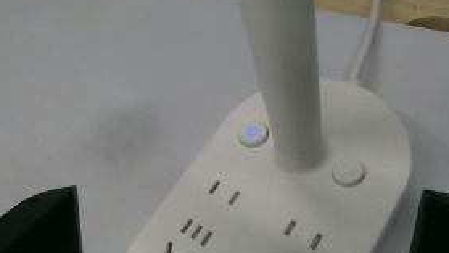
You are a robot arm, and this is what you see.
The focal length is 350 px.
* **width (the plain button at (x=348, y=173)) (millimeters):** 14
* **camera proximity the plain button at (x=348, y=173) vs the blue-lit button at (x=255, y=131):** plain button
